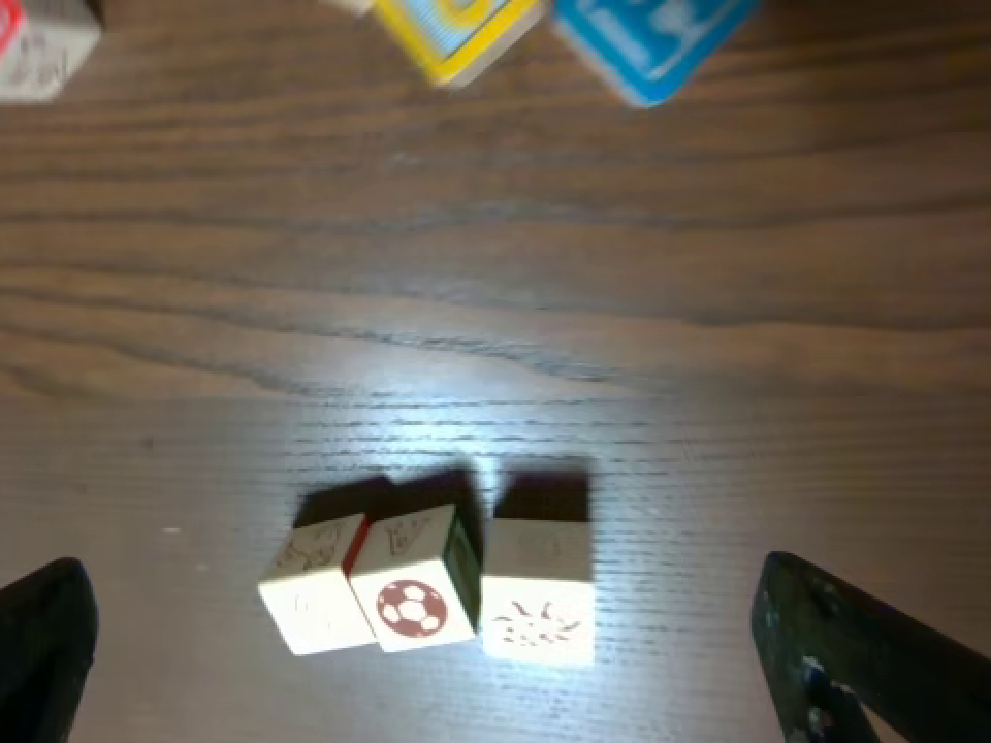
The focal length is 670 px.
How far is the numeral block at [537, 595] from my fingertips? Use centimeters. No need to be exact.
10 cm
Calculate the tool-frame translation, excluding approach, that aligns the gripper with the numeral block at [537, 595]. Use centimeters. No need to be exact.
right 3 cm; down 6 cm
